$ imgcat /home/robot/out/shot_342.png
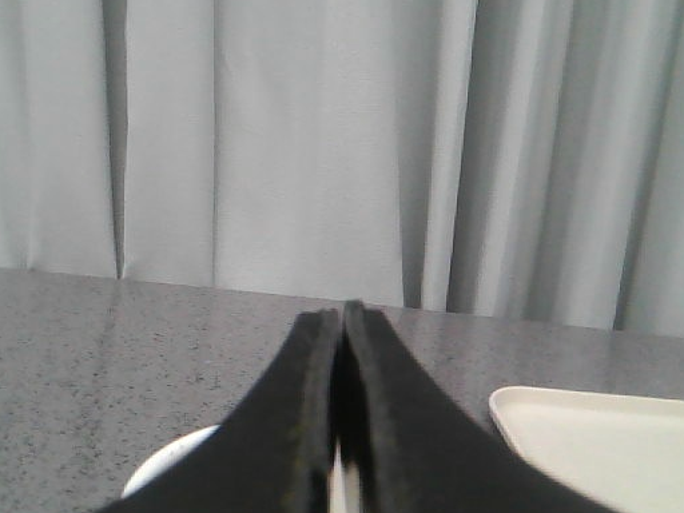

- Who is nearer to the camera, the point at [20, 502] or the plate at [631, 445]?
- the point at [20, 502]
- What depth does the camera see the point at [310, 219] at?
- 641 millimetres
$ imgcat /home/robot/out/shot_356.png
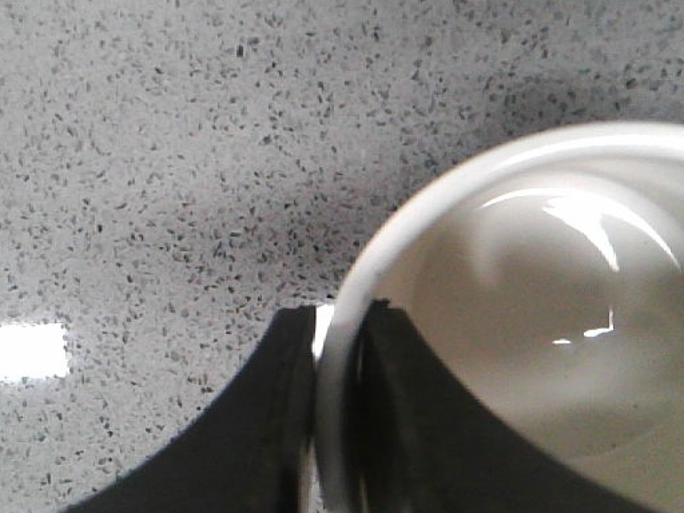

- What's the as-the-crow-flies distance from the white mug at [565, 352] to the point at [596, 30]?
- 88 millimetres
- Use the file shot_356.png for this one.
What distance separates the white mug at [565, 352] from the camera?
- 181 millimetres
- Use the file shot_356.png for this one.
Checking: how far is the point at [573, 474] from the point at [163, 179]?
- 166 millimetres
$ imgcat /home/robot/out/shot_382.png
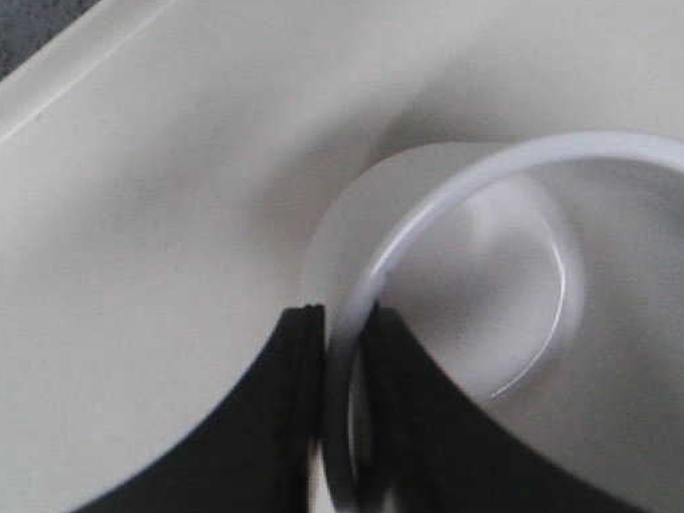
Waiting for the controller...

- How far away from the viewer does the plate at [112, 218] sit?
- 204 millimetres
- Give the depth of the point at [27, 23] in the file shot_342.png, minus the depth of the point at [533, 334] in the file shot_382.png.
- 380 millimetres
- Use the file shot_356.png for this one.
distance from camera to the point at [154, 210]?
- 210 millimetres
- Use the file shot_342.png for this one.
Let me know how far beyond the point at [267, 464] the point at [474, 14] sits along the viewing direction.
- 532 millimetres
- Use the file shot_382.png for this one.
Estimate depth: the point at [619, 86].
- 207 millimetres
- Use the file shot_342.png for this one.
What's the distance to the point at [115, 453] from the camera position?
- 349 millimetres
